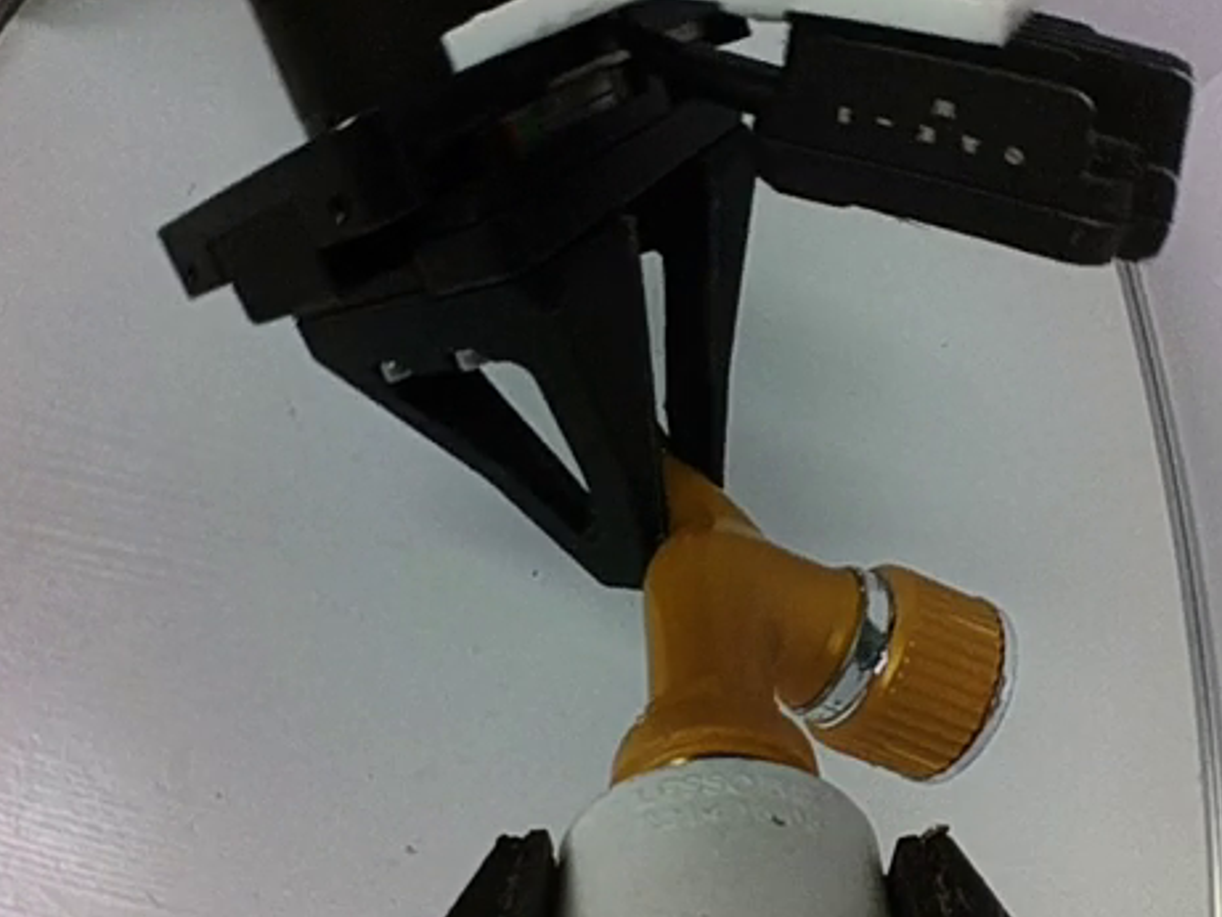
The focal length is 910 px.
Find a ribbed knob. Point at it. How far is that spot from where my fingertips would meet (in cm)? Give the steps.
Where the fingertips would meet: pixel (740, 879), depth ≈ 9.4 cm
Ribbed knob: pixel (931, 706), depth ≈ 15.5 cm
Forward = object depth − fingertip depth = 15.5 − 9.4 = 6.1 cm
Right of the fingertips ≈ 3.5 cm
Down from the fingertips ≈ -0.1 cm
Total distance = √(forward² + right² + down²) = √(6.1² + 3.5² + (-0.1)²) = 7.0 cm
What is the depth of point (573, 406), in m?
0.14
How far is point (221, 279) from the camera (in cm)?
12.6
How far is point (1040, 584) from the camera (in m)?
0.45
